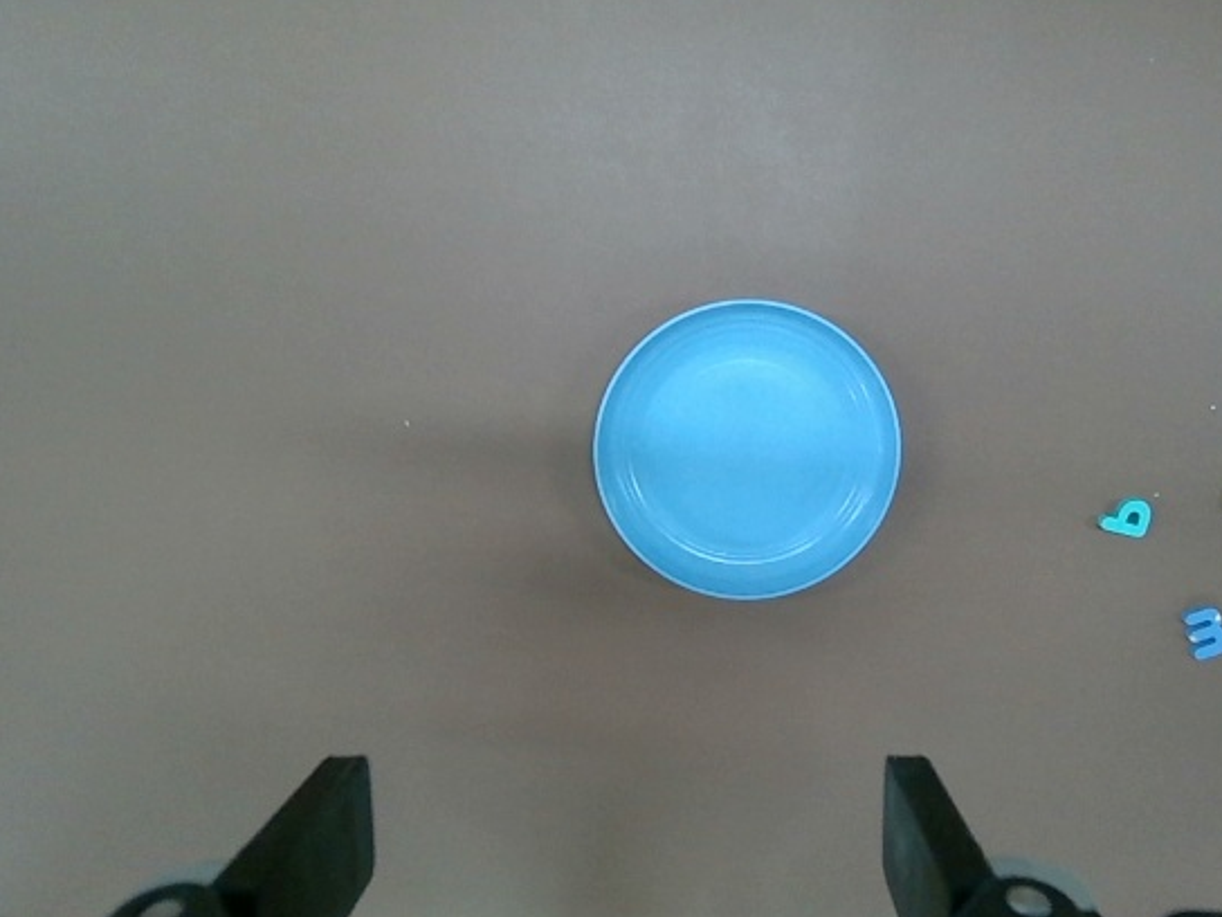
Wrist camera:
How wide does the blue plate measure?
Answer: 19.6 centimetres
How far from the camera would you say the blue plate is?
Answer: 57.4 centimetres
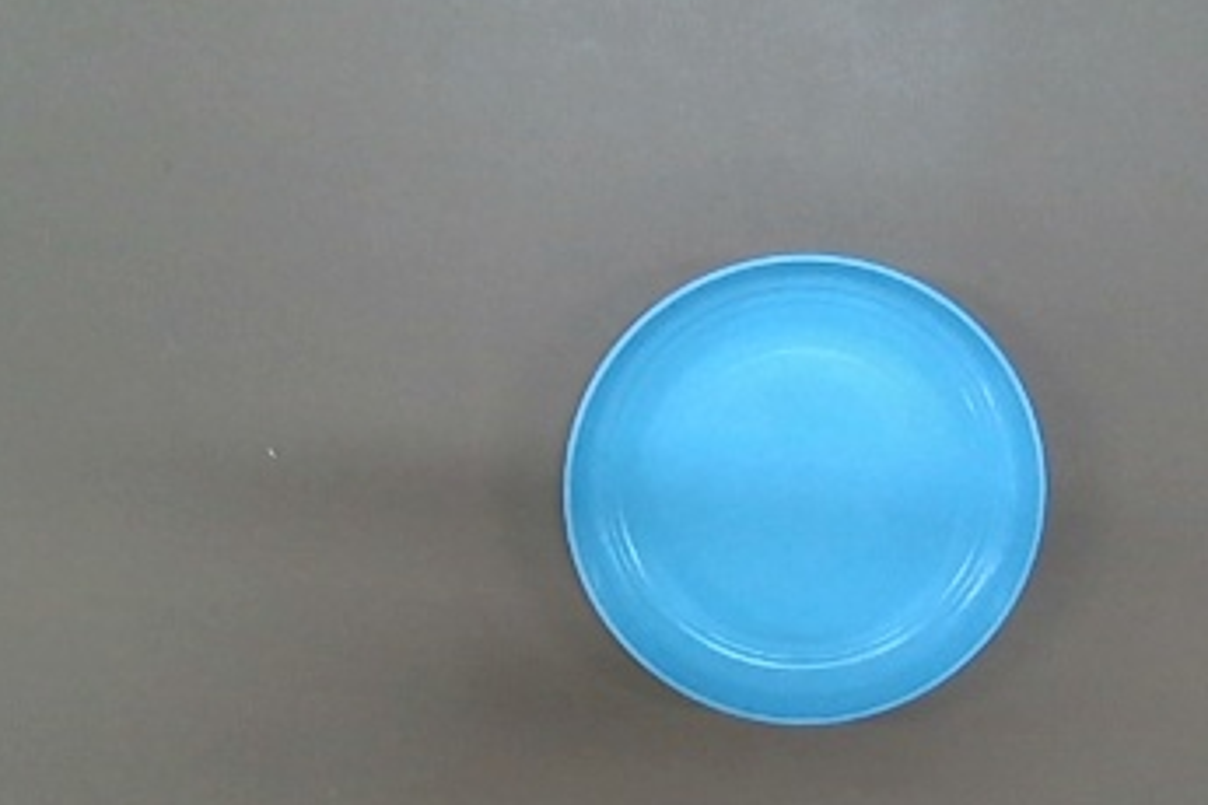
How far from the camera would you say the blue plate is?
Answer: 56.8 centimetres
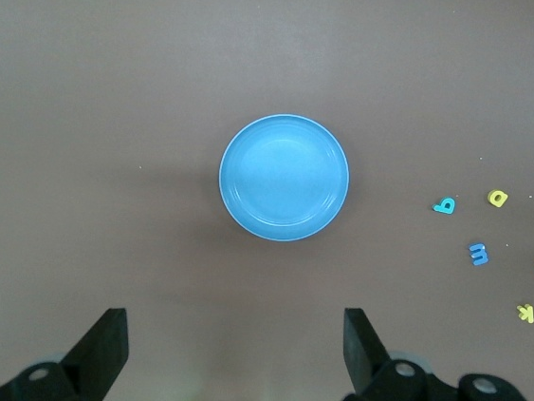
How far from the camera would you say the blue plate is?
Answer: 57.3 centimetres
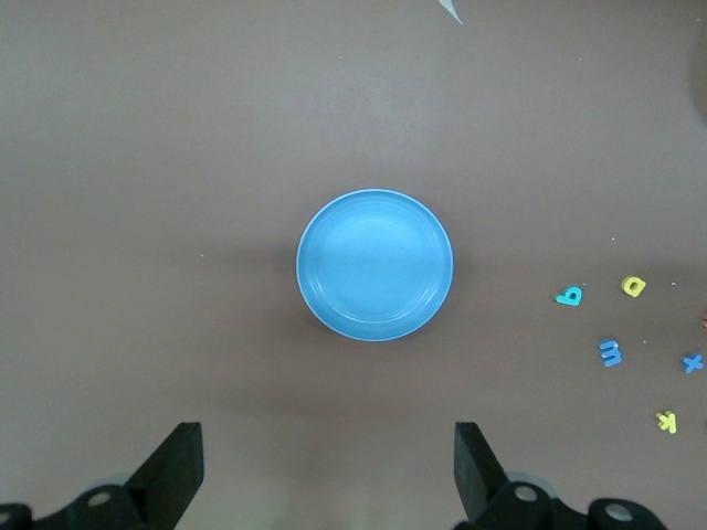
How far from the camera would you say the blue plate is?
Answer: 55.2 centimetres
